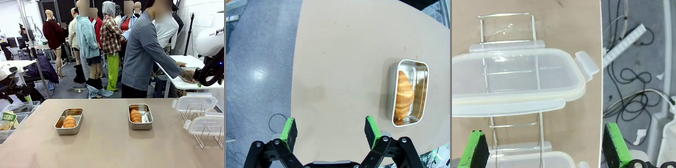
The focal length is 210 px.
1. How much distance separates the camera from the floor at column 634, row 105? No need to be exact. Tell me briefly.
Looks like 148 centimetres.
2. How much distance separates the camera from pixel column 502, row 102? No need to be exact. Tell me briefly.
Looks like 22 centimetres.
3. How much distance separates the camera from pixel column 632, row 35? No need to be exact. Tell me briefly.
Looks like 133 centimetres.
